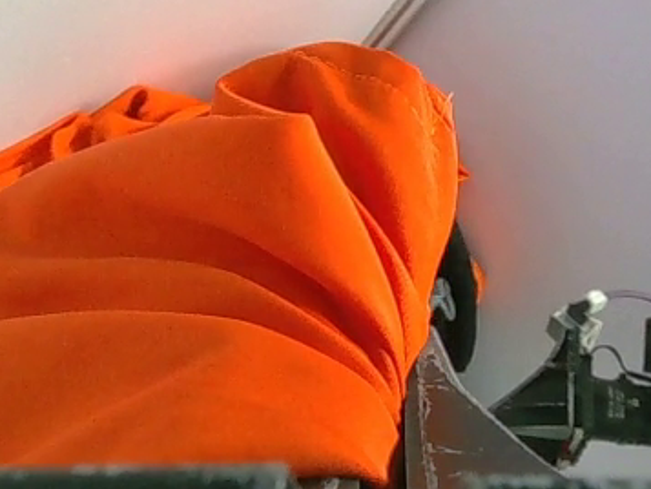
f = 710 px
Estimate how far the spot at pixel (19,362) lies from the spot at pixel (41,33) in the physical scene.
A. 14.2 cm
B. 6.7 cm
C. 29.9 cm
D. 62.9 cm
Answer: D
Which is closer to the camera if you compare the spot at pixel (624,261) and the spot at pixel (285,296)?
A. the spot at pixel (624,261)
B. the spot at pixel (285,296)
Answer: B
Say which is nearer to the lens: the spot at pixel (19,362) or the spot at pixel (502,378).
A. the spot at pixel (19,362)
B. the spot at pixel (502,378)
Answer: A
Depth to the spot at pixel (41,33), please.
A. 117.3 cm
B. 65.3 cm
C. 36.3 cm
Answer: B
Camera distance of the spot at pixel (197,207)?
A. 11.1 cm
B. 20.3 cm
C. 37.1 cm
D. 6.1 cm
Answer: A
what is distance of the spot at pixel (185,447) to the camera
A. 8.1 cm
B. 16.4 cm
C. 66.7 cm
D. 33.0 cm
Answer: A
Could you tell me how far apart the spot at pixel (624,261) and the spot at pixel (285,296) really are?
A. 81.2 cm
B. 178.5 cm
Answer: A
